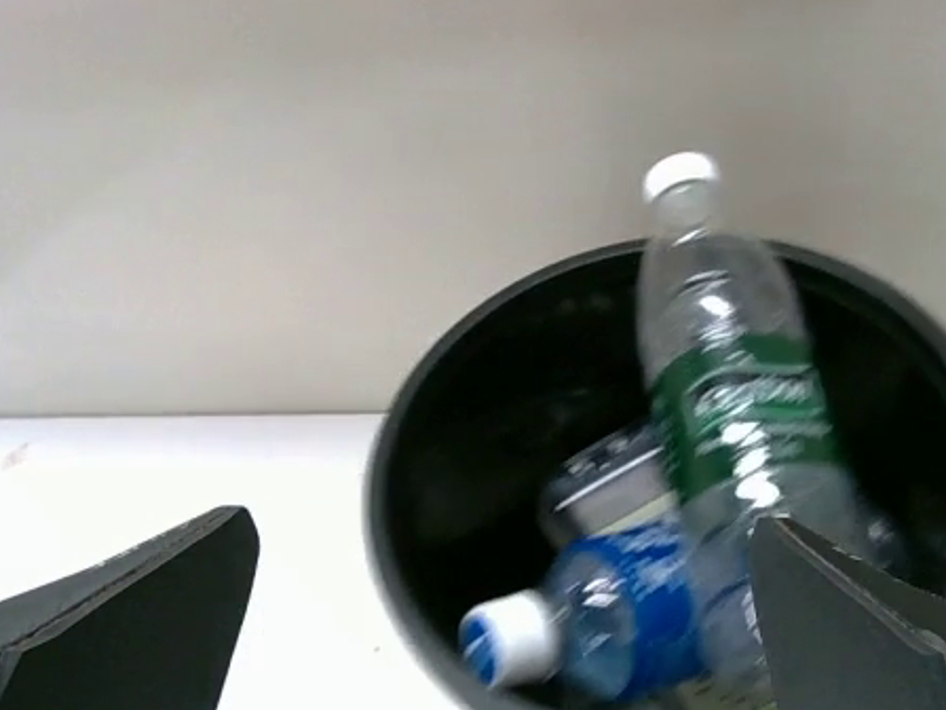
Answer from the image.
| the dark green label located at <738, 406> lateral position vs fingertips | 8 centimetres right. |
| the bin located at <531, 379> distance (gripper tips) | 28 centimetres. |
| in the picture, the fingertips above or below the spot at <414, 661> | Above. |
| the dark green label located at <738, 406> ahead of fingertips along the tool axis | 12 centimetres. |
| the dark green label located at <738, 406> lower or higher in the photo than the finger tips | Higher. |
